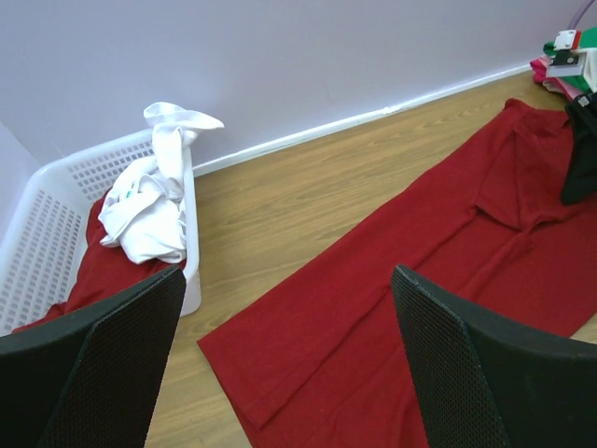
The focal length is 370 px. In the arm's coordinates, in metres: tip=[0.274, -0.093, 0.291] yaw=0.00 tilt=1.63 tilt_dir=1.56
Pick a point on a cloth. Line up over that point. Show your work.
Cloth: pixel (142, 217)
Where the gripper would land: (349, 440)
Offset right in the image ≈ -0.253 m
Offset up in the image ≈ 0.266 m
Image right, in the arm's axes = (cos(yaw), sin(yaw)) = (cos(0.00), sin(0.00)) = (1.000, 0.000)
Image up, in the arm's axes = (-sin(yaw), cos(yaw)) = (0.000, 1.000)
Move = offset right × image right + offset up × image up = -0.253 × (1.000, 0.000) + 0.266 × (0.000, 1.000) = (-0.253, 0.266) m
Target = tip + move = (0.274, -0.093) + (-0.253, 0.266) = (0.021, 0.173) m
Length of the move = √((-0.253)² + 0.266²) = 0.367 m
Already lined up (within 0.02 m)? 0.367 ≥ 0.02, so no
